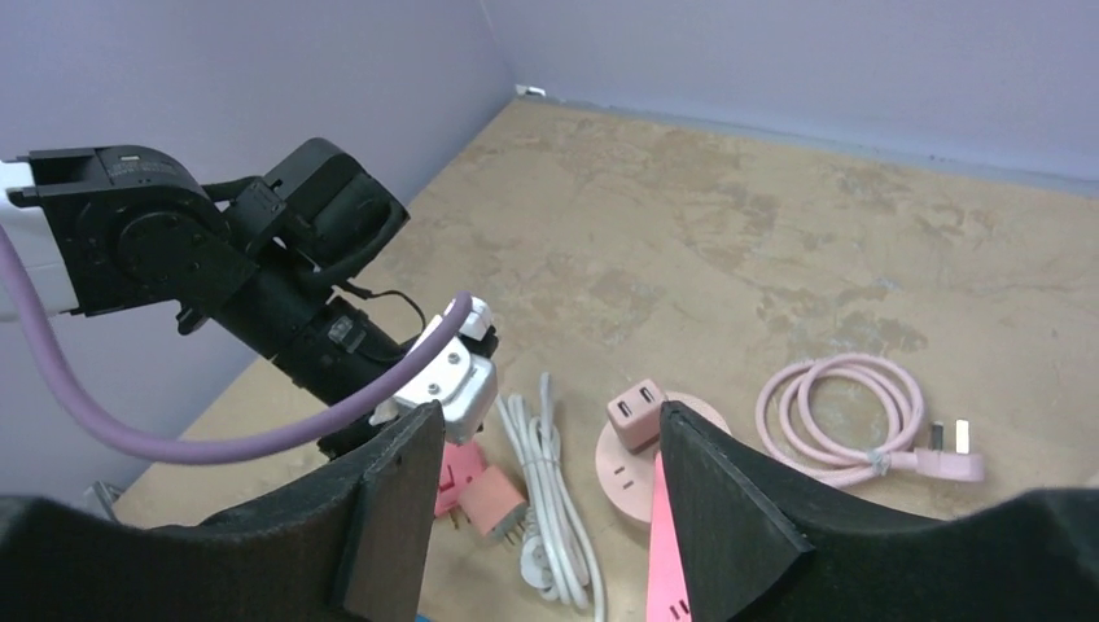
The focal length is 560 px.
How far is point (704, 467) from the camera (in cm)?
10.0
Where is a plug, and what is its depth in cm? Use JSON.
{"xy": [635, 407], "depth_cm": 37.9}
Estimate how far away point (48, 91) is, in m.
0.471
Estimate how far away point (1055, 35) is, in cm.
41.9
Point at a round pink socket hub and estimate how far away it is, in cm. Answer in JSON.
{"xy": [624, 469], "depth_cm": 40.3}
